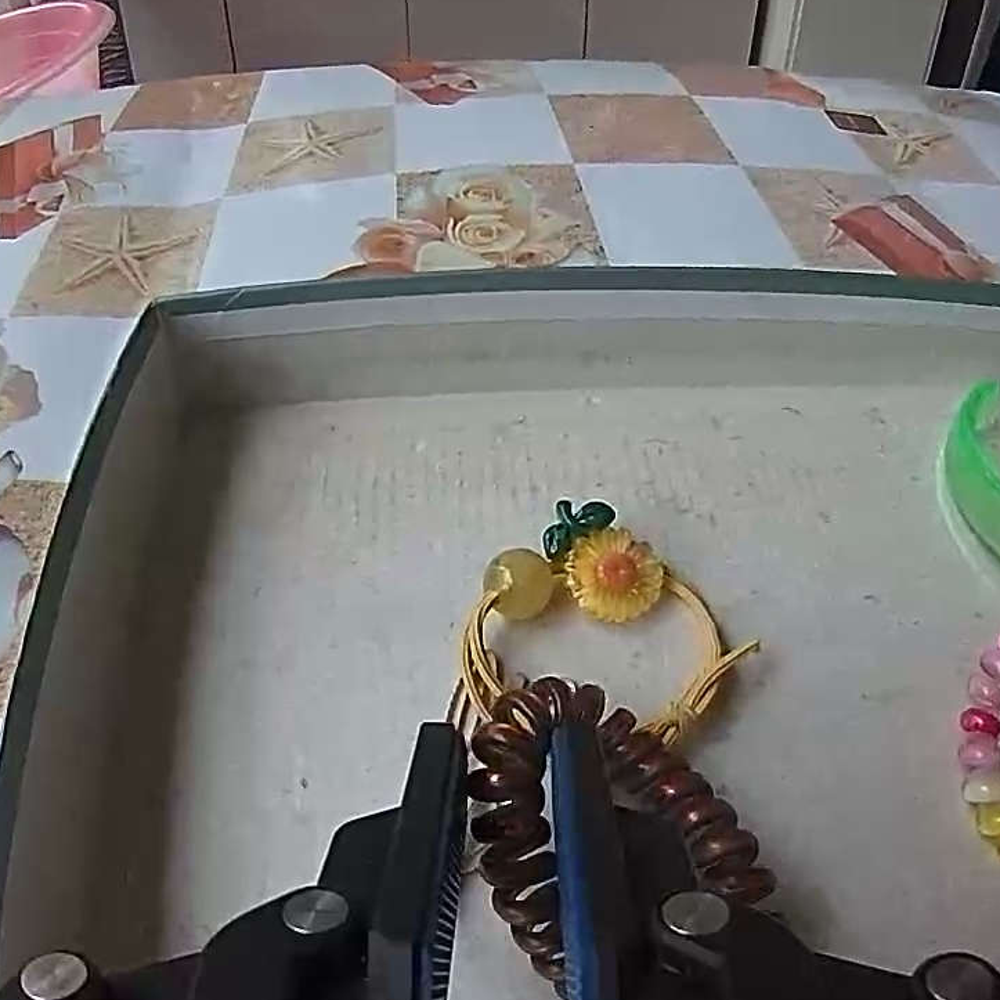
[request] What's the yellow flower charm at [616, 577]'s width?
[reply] Something like 20 mm.
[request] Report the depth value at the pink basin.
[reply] Maybe 810 mm.
